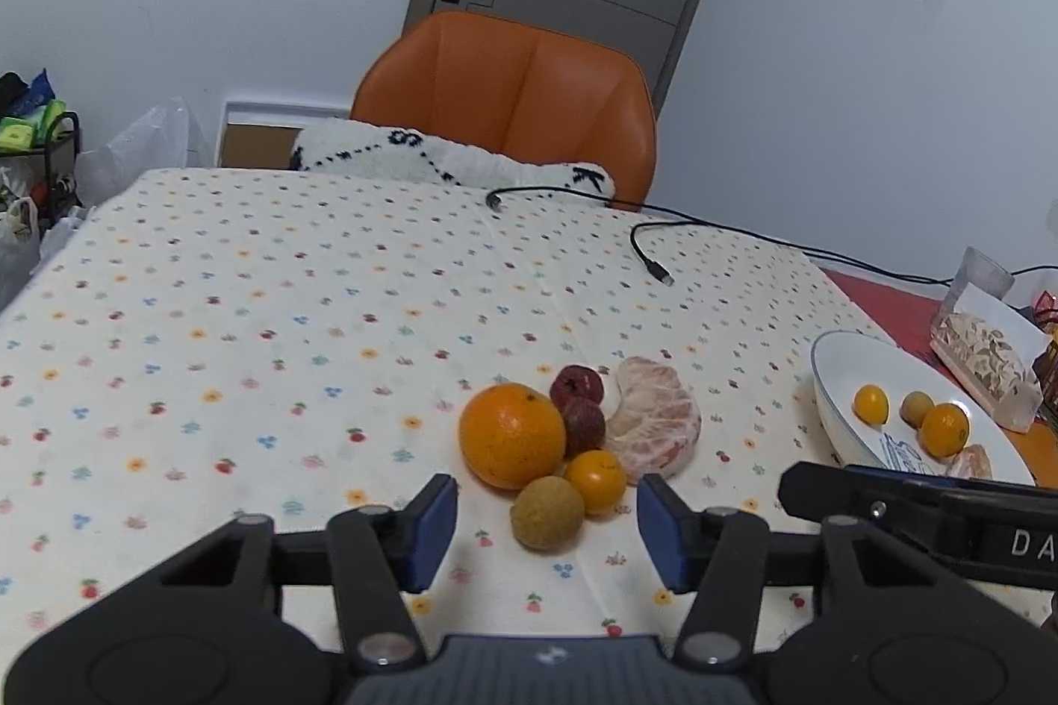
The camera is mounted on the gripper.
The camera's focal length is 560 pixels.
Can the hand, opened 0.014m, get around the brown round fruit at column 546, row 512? No.
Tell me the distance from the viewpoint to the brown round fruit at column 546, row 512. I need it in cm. Roughly 18.8cm.
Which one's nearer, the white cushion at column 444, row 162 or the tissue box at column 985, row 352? The tissue box.
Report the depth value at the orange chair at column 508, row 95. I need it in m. Roughly 0.834m.
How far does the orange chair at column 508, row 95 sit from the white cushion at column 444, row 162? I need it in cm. Roughly 18.9cm.
